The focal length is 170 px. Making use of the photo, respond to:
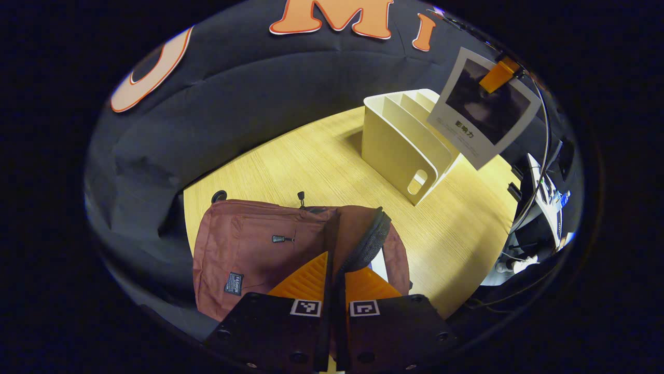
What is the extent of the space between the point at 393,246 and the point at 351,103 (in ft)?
1.821

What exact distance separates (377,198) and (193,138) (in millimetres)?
493

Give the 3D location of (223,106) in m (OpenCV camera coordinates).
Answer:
(-0.246, -0.222, 0.276)

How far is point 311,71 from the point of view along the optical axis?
1.028 ft

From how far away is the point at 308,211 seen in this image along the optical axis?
26.9cm

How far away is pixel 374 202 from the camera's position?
1.217 ft

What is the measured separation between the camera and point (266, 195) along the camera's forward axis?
391 mm

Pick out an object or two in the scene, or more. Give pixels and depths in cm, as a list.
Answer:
- maroon schoolbag (249, 244): 23.6 cm
- bookshelf (399, 151): 30.8 cm
- wooden table (321, 156): 45.5 cm

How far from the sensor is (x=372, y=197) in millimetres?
379

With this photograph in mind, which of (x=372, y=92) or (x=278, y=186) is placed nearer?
(x=278, y=186)

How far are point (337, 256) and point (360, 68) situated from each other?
1.794 feet

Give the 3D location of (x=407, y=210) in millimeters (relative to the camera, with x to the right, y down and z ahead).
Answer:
(180, 52, 355)

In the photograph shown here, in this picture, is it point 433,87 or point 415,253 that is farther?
point 433,87

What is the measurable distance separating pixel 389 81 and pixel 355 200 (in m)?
0.535

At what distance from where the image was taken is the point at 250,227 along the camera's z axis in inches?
9.73

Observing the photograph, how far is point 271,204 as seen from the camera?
0.857 ft

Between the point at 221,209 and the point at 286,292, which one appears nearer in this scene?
the point at 286,292

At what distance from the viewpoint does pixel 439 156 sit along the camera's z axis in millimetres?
306
